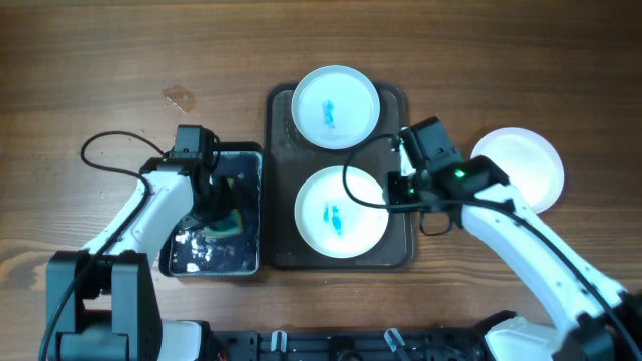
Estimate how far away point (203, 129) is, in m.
0.729
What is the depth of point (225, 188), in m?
0.811
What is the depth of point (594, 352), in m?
0.397
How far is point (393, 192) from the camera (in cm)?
72.3
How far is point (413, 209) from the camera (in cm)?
72.9
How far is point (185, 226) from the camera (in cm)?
79.5
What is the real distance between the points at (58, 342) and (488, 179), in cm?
48.9
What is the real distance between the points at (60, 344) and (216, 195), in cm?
36.7
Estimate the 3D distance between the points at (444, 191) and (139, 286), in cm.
36.0
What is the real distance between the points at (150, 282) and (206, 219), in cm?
34.1
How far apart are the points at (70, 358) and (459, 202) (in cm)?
44.2
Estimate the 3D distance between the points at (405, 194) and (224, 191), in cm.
31.7
